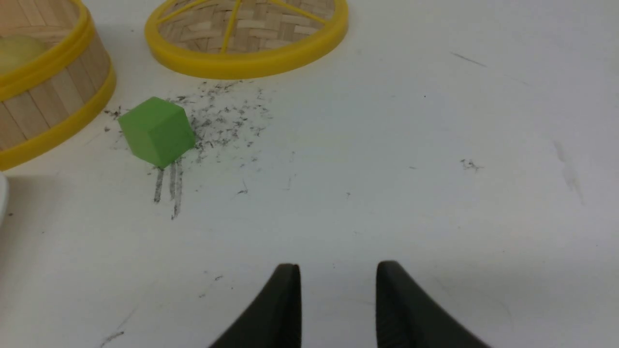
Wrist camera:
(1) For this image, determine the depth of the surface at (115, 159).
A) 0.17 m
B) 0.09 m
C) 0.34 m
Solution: C)
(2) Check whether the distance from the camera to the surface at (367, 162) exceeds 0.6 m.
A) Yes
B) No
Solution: B)
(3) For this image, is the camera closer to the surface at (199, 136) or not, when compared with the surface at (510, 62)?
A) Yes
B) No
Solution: A)
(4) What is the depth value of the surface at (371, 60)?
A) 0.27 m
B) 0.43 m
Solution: B)
